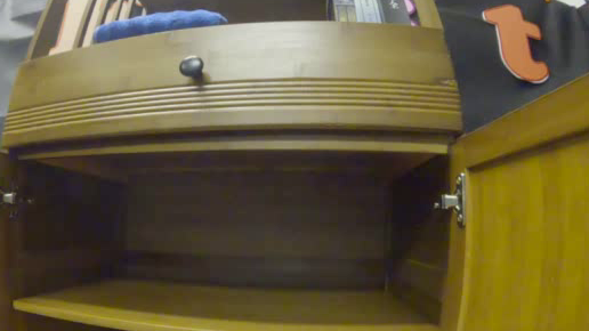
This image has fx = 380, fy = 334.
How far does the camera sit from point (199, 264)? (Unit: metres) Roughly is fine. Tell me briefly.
The camera is separated from point (199, 264) by 0.70 metres.
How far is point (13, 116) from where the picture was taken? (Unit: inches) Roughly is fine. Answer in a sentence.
From where the picture was taken, point (13, 116) is about 15 inches away.
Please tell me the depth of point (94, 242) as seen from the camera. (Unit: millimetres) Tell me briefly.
Point (94, 242) appears at a camera distance of 588 millimetres.
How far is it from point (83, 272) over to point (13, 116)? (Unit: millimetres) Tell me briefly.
The Euclidean distance from point (83, 272) to point (13, 116) measures 337 millimetres.
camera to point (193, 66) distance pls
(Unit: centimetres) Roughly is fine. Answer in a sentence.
From the viewpoint of this photo, point (193, 66) is 37 centimetres away.
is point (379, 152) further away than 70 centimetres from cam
No.
